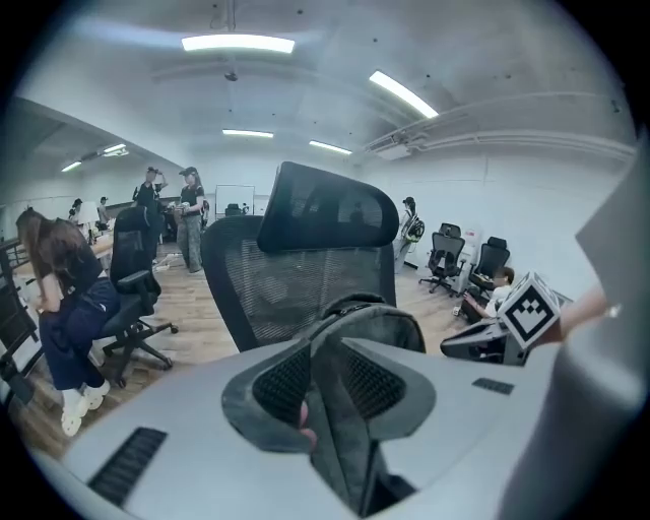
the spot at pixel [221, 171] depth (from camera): 409 centimeters
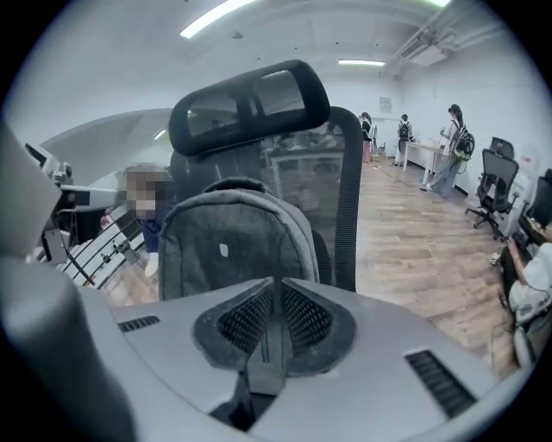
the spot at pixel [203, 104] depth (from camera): 24 centimeters
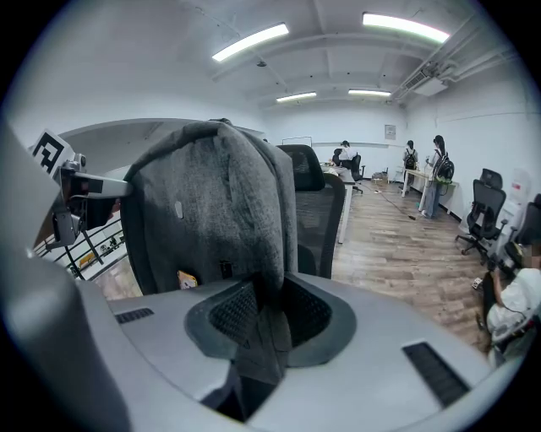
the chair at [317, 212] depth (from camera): 51 centimeters
